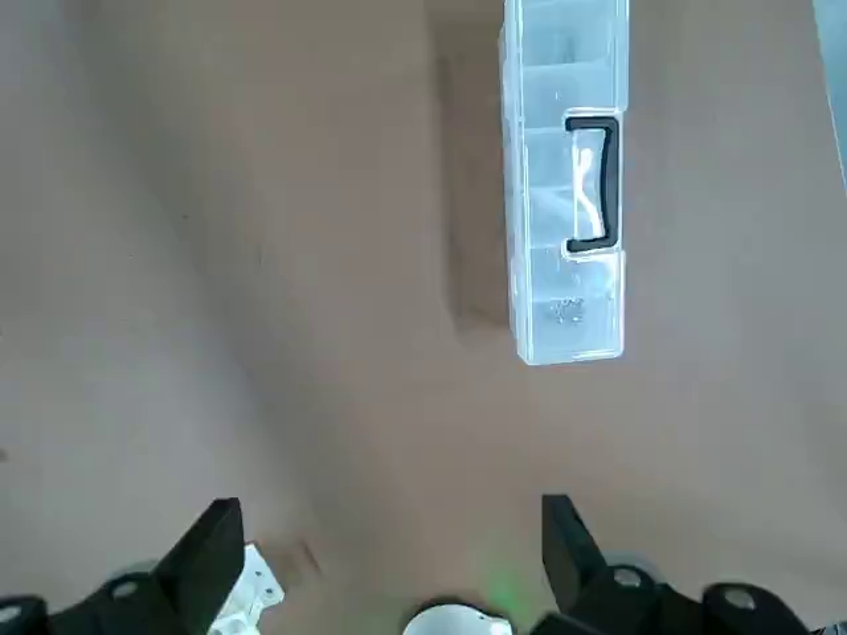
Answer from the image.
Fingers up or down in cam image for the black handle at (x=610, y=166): up
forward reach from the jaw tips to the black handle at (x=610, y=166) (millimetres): 349
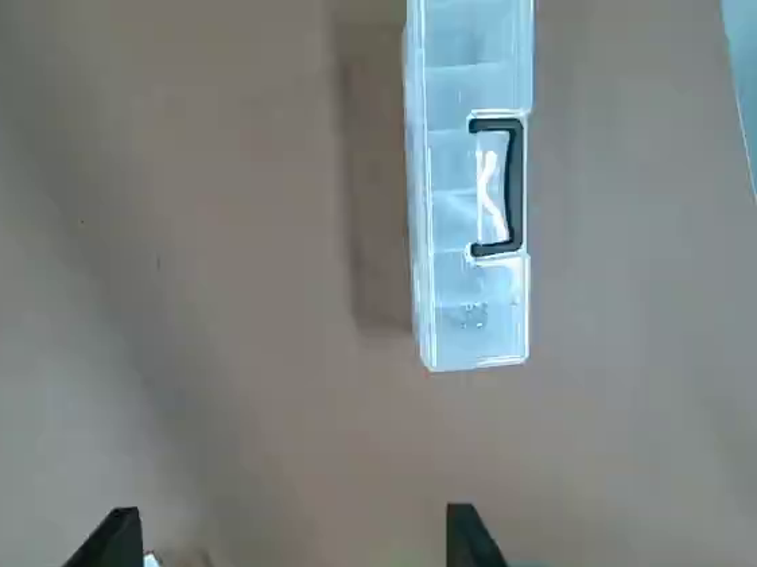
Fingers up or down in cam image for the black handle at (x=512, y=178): up
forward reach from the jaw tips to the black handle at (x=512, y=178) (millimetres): 351
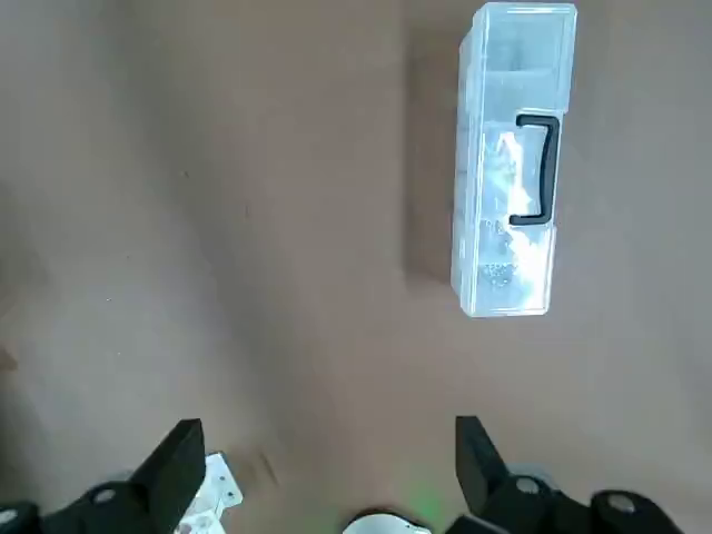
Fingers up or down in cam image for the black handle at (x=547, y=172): up
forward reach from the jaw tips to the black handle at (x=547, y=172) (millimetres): 360
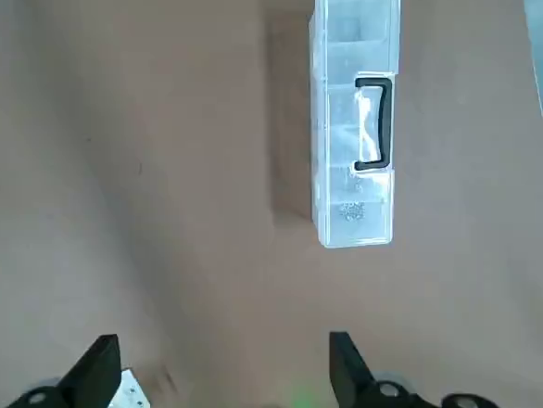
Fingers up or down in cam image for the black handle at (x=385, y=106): up
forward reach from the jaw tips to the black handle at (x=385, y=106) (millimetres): 358
